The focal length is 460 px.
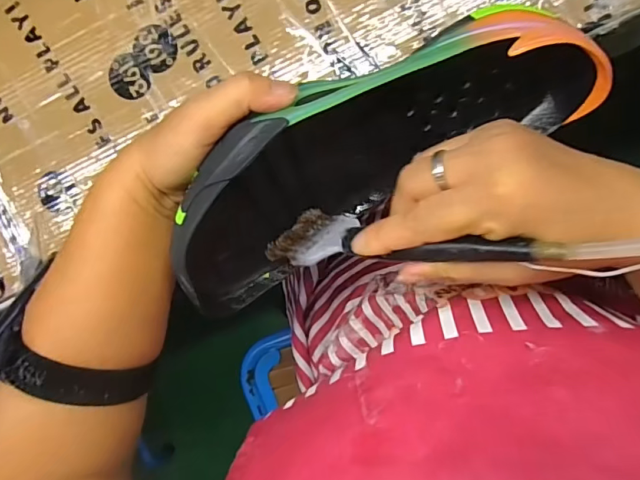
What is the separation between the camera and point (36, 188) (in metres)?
0.375

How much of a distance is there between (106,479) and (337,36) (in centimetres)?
31.7

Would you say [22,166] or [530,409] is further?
[22,166]

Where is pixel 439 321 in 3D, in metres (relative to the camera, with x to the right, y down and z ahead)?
(0.063, 0.043, 0.243)

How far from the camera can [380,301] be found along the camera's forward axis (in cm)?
33.9

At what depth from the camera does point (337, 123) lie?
0.252m

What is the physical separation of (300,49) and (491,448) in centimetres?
28.6

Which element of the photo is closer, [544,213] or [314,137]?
[544,213]

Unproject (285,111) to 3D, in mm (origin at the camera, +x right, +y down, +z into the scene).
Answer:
(-17, -64, 232)

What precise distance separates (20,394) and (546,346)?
26.5 cm

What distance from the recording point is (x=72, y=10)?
0.350 m

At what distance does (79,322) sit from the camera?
251 millimetres

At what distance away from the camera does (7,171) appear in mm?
375

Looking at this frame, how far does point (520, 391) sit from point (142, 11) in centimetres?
35.4

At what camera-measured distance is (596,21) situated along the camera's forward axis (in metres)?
0.324

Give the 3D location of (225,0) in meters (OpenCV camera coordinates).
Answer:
(-0.070, -0.176, 0.341)

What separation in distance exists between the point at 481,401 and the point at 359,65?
0.798ft

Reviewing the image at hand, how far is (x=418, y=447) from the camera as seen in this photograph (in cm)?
18.5

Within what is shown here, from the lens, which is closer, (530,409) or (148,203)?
(530,409)

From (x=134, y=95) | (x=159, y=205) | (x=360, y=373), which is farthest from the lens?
(x=134, y=95)

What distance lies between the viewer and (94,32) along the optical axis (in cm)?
35.1

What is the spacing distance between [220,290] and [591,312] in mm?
209

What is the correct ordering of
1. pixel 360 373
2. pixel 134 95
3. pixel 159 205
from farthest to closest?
pixel 134 95, pixel 159 205, pixel 360 373
